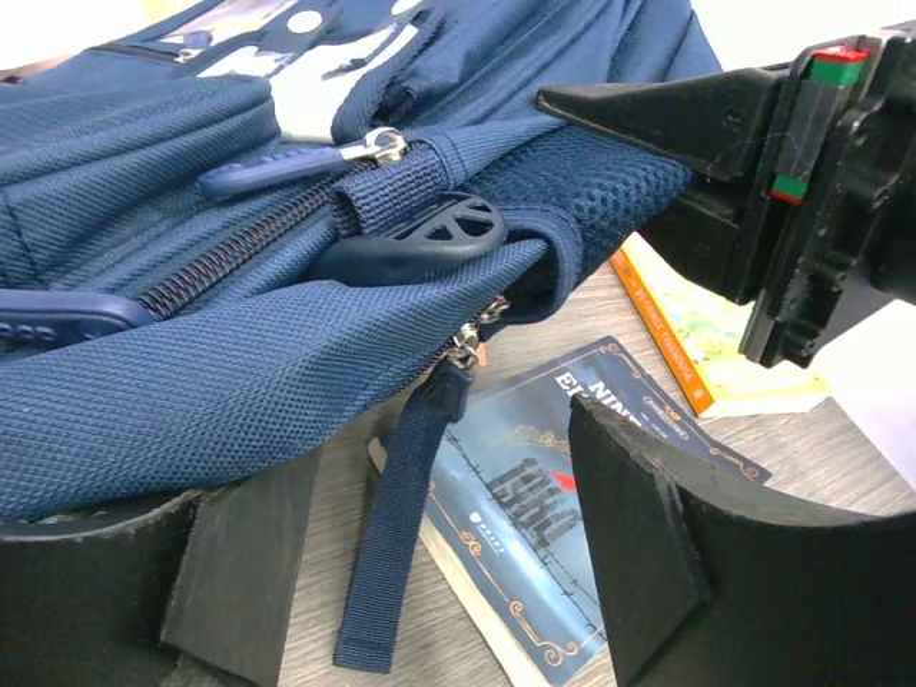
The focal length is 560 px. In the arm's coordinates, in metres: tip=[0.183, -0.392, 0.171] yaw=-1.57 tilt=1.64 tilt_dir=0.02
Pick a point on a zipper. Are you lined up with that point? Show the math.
Zipper: at (256, 236)
Going straight down, the gripper lands at: (446, 415)
Offset right in the image ≈ -0.055 m
Offset up in the image ≈ 0.005 m
Image right, in the arm's axes = (cos(yaw), sin(yaw)) = (cos(-1.57), sin(-1.57)) = (0.001, -1.000)
Image up, in the arm's axes = (-sin(yaw), cos(yaw)) = (1.000, 0.001)
Move = offset right × image right + offset up × image up = -0.055 × (0.001, -1.000) + 0.005 × (1.000, 0.001) = (0.005, 0.055) m
Goal = tip + move = (0.183, -0.392) + (0.005, 0.055) = (0.188, -0.337) m
Length of the move = √(0.005² + 0.055²) = 0.055 m
Lined up (within 0.02 m)? 0.055 ≥ 0.02, so no
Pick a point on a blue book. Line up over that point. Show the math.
Blue book: at (537, 524)
Going straight down, the gripper lands at: (446, 415)
Offset right in the image ≈ 0.097 m
Offset up in the image ≈ 0.046 m (measured parallel to the ground, though from here the point appears below the landing spot)
Image right, in the arm's axes = (cos(yaw), sin(yaw)) = (cos(-1.57), sin(-1.57)) = (0.001, -1.000)
Image up, in the arm's axes = (-sin(yaw), cos(yaw)) = (1.000, 0.001)
Move = offset right × image right + offset up × image up = 0.097 × (0.001, -1.000) + 0.046 × (1.000, 0.001) = (0.046, -0.097) m
Goal = tip + move = (0.183, -0.392) + (0.046, -0.097) = (0.229, -0.489) m
Length of the move = √(0.046² + (-0.097)²) = 0.107 m
Lined up already (within 0.02 m)? 0.107 ≥ 0.02, so no
